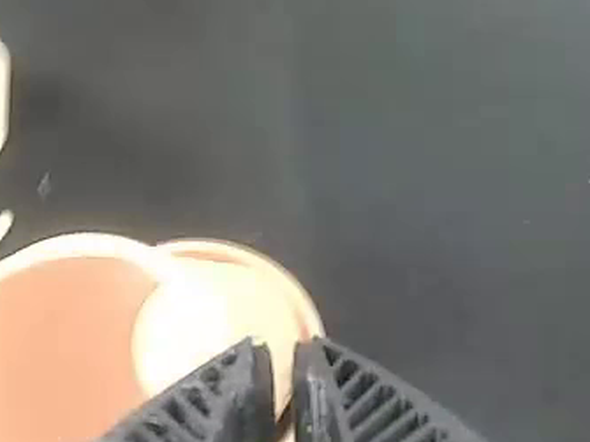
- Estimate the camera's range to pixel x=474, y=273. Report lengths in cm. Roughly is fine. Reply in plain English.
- The distance between the lens and pixel x=474, y=273 is 35 cm.
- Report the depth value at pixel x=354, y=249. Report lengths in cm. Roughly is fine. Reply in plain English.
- Relative to the camera, pixel x=354, y=249 sits at a depth of 35 cm.
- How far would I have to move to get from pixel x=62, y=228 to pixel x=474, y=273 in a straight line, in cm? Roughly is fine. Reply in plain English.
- Taking depth into account, pixel x=62, y=228 and pixel x=474, y=273 are 18 cm apart.
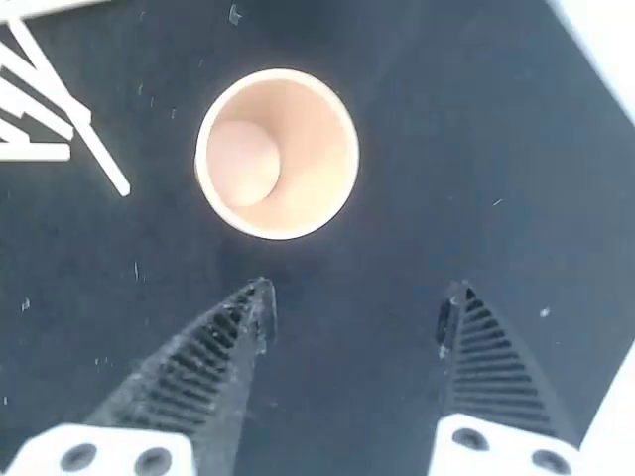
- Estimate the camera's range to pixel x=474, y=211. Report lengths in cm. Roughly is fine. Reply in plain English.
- The distance between the lens and pixel x=474, y=211 is 38 cm.
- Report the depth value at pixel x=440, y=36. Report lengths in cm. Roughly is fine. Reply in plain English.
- Relative to the camera, pixel x=440, y=36 sits at a depth of 34 cm.
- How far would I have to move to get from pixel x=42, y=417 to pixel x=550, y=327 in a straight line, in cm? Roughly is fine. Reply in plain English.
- Taking depth into account, pixel x=42, y=417 and pixel x=550, y=327 are 42 cm apart.
